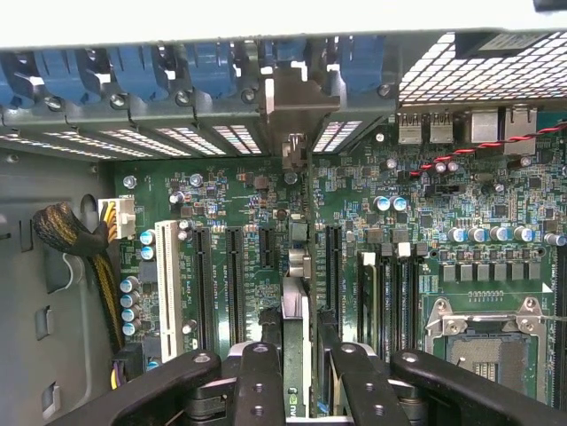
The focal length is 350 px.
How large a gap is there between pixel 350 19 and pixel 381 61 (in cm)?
3.1

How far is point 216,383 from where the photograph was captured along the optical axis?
0.095 metres

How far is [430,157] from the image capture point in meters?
0.211

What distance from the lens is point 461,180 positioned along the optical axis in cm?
21.3

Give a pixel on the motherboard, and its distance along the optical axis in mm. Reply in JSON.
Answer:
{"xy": [443, 231], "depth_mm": 215}

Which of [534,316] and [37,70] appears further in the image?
[534,316]

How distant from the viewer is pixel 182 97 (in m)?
0.105

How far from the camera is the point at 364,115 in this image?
11.1cm

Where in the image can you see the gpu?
(296, 338)

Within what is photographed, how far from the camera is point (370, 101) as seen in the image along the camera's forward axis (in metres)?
0.106

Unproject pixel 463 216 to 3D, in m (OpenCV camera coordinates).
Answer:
(0.112, 0.000, 0.215)

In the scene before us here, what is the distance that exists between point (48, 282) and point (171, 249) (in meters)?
0.064

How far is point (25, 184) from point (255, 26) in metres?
0.143

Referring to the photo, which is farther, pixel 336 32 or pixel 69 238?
pixel 69 238

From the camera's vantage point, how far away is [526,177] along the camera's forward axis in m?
0.213

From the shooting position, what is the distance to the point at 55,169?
0.173 m

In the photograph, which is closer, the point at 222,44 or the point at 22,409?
the point at 222,44

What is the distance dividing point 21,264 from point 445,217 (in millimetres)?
225

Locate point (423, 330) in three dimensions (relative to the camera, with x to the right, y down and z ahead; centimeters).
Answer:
(8.9, 7.1, 21.8)
